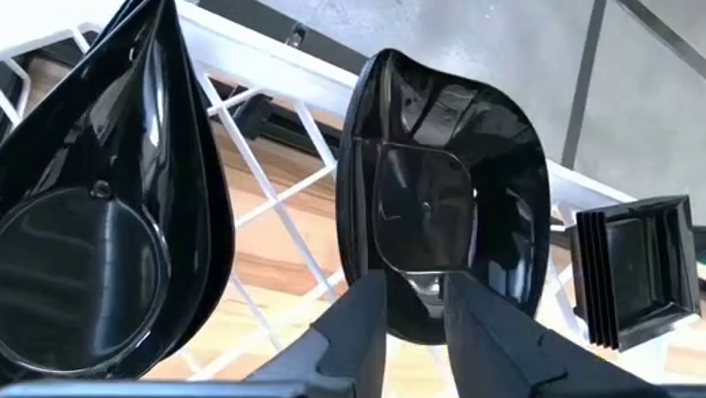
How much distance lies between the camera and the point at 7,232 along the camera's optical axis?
0.10m

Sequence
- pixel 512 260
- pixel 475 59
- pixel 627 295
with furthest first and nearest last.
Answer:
pixel 475 59
pixel 627 295
pixel 512 260

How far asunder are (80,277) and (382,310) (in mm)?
76

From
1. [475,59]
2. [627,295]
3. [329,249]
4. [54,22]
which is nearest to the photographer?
[54,22]

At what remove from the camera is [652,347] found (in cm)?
22.5

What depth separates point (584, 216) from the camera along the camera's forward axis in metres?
0.20

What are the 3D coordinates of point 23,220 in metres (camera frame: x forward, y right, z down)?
(0.105, -0.075, 0.005)

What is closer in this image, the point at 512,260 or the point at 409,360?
the point at 512,260

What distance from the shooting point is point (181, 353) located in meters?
0.27

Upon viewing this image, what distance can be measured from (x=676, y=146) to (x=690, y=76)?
36.5 cm

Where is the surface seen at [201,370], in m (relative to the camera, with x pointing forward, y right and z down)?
(0.274, -0.094, 0.106)

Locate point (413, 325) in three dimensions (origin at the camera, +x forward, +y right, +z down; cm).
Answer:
(13.6, 1.9, 4.0)

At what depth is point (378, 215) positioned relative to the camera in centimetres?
13.7

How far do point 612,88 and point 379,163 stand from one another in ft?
6.56

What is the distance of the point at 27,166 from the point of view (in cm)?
10.5

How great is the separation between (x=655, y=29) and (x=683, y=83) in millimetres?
321

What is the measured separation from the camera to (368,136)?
0.13 metres

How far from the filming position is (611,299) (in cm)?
19.2

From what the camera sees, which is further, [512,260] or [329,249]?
[329,249]

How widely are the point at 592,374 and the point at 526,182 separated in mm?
107

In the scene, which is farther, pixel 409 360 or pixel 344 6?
pixel 344 6

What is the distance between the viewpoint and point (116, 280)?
0.11 metres

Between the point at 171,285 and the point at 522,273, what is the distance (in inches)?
4.34
